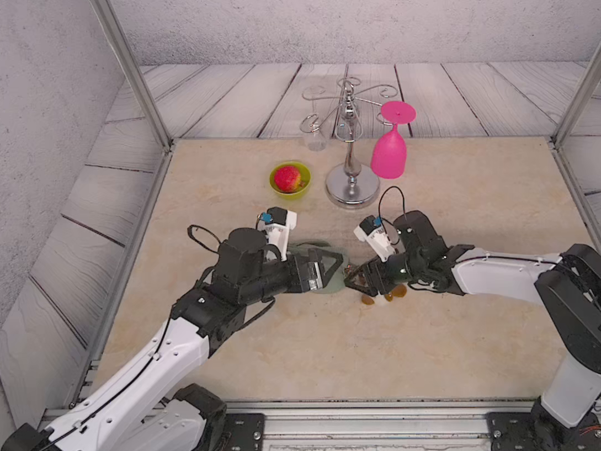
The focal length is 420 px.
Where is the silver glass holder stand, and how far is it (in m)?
(352, 185), 1.113 m
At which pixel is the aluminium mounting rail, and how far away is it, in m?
(396, 442), 0.748 m
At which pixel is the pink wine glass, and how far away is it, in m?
(389, 155), 0.951 m
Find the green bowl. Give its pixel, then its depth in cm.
(305, 175), 109.9 cm
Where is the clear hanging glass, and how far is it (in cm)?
(315, 136), 106.3 cm
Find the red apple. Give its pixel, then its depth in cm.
(286, 178), 106.8 cm
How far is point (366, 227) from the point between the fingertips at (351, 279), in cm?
12.9
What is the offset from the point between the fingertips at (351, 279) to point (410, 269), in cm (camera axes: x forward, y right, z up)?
-10.0, 10.8, 4.5
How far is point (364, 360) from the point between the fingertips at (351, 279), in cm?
16.0
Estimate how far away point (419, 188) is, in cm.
112.6
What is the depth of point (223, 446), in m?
0.730
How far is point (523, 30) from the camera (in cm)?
101.0
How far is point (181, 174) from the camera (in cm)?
116.9
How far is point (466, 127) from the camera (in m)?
1.242
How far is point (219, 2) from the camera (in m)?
0.957
